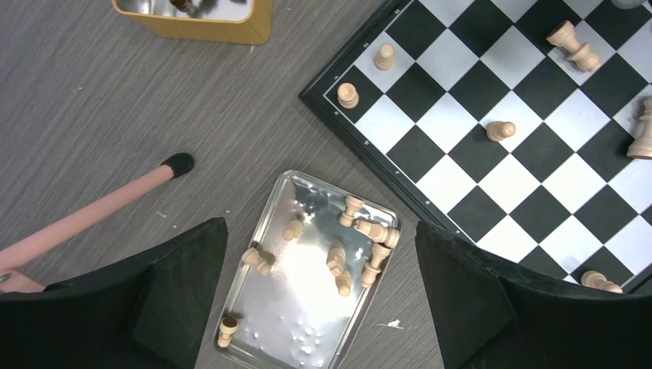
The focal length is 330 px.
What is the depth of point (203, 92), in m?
0.309
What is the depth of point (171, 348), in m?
0.096
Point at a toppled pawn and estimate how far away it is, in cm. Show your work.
Location: (252, 259)
Opposite edges: (245, 251), (268, 274)
Apparent size = sqrt((268 - 245)^2 + (274 - 251)^2) = 33 px
Physical size: about 2.9 cm
Distance = focal length * physical size / apparent size = 330 * 2.9 / 33 = 29.0 cm
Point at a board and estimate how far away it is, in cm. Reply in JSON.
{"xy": [542, 194], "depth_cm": 26.8}
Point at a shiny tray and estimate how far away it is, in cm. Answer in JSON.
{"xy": [300, 320], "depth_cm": 31.7}
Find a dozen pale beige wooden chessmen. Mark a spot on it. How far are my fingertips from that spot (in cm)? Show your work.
Where the fingertips would meet: pixel (318, 226), depth: about 14.9 cm
Dozen pale beige wooden chessmen: pixel (562, 38), depth: about 24.5 cm
Forward = object depth - fingertip depth = 24.5 - 14.9 = 9.6 cm
Right of the fingertips: about 17.9 cm
Down from the fingertips: about -12.8 cm
Straight-line distance = sqrt(forward^2 + right^2 + down^2) = sqrt(9.6^2 + 17.9^2 + (-12.8)^2) = 24.0 cm
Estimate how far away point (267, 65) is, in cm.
30.1
